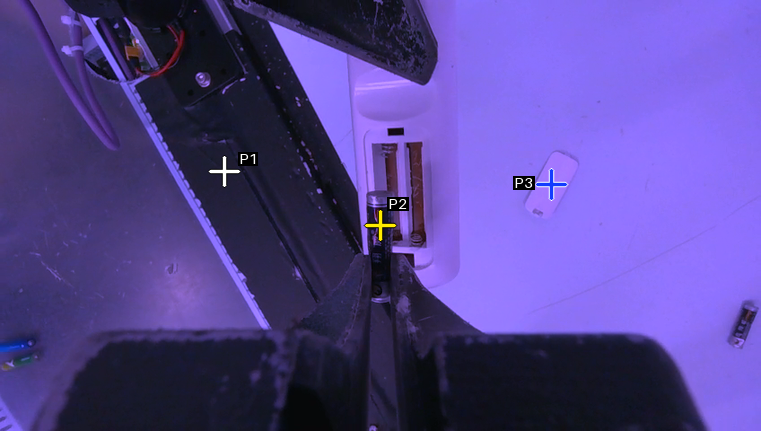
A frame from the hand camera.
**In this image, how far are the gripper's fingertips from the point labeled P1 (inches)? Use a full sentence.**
The point labeled P1 sits 11.4 in from the gripper's fingertips.

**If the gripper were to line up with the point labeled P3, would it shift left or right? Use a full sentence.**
For alignment with the point labeled P3, the direction of travel is right.

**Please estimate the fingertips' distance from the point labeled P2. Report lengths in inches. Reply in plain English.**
Straight-line range from the fingertips to the point labeled P2: 0.9 in.

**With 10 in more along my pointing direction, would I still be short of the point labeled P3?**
Nope

